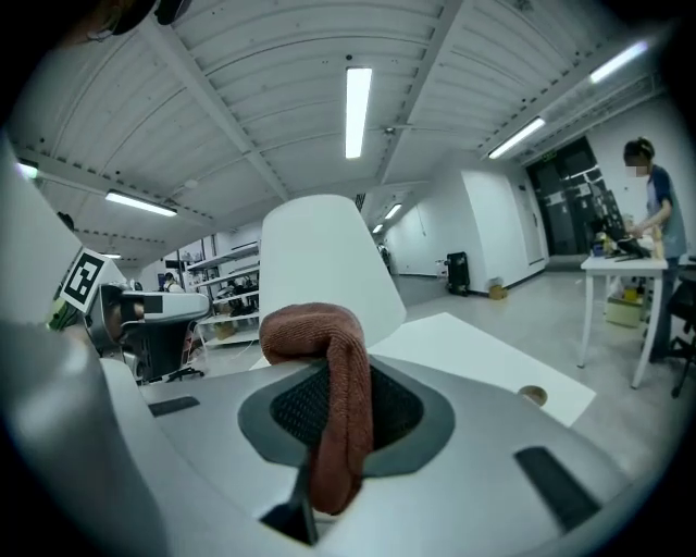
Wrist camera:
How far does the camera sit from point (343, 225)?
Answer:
0.2 m.
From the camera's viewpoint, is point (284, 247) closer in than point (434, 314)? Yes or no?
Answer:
Yes.
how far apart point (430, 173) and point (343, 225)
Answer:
4.3 m.
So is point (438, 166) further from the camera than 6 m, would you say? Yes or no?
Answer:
No.
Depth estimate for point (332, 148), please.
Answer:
2.2 m.
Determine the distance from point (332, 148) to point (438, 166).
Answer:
2.3 m.
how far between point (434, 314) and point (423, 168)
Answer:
3.0 m.
